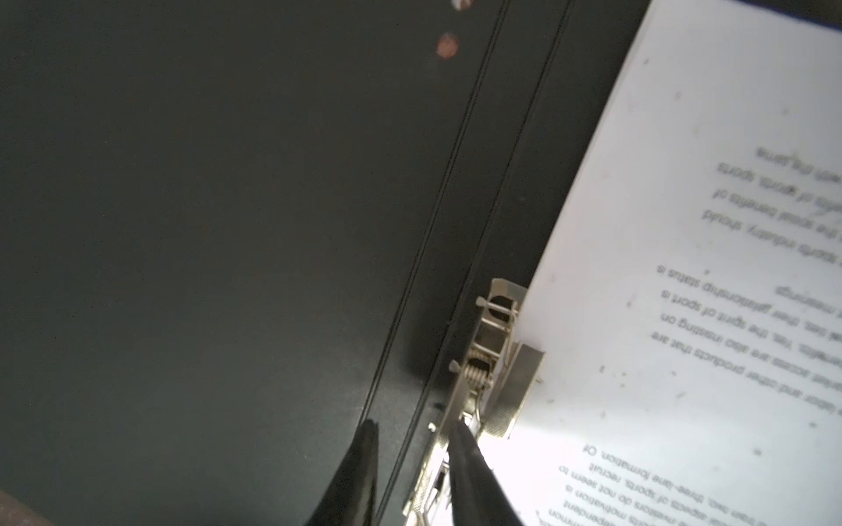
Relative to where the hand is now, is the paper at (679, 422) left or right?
Right
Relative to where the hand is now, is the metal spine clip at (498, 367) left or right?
Right
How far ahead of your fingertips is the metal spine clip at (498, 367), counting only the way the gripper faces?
0.8 in
